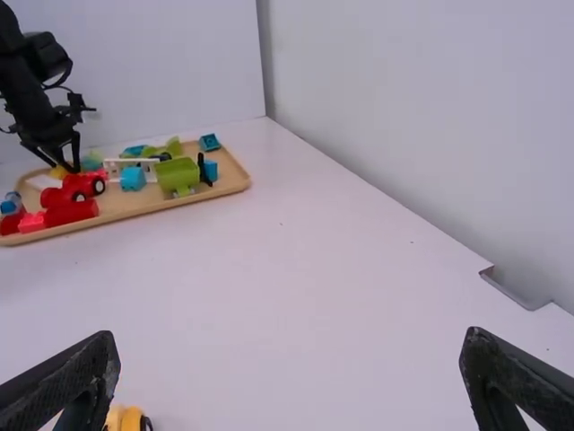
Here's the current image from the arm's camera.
**Question:** How far off is the surface at (148, 59) from whoever took this picture?
**Answer:** Approximately 30.1 inches

**Question:** quick check: the surface at (169, 334) or the surface at (95, 219) closer to cam?
**Answer:** The surface at (169, 334)

**Question:** Please tell me whether the surface at (465, 73) or the surface at (393, 327) is farther from the camera.
**Answer:** The surface at (465, 73)

**Question:** Depth of the surface at (329, 364) from the viewer?
**Answer:** Approximately 11.8 inches

**Question:** For this image, determine the depth of the surface at (556, 274).
**Answer:** Approximately 14.2 inches

**Question:** What's the distance between the surface at (169, 334) and the surface at (393, 327)?
**Answer:** Approximately 8.4 inches

